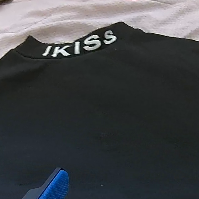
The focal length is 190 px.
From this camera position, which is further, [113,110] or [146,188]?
[113,110]

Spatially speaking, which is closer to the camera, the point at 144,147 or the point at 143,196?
the point at 143,196

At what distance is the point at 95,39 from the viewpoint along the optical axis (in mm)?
223

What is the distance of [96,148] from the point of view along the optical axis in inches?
5.99

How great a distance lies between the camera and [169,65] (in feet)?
0.614

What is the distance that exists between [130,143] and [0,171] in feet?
0.419

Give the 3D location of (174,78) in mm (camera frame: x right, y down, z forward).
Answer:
(74, -22, 177)

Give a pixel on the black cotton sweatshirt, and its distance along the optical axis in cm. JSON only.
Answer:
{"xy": [114, 120], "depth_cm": 16.5}

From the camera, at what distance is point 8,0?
1.280 feet

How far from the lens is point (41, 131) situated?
0.558ft

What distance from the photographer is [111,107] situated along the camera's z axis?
172 mm

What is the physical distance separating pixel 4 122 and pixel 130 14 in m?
0.223

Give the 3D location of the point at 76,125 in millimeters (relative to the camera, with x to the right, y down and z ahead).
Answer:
(-21, 23, 168)

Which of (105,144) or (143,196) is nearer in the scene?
(143,196)

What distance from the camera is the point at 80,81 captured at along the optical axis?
196mm

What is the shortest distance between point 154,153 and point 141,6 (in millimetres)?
232

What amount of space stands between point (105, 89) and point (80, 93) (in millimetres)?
25

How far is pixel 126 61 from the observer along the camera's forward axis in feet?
0.658
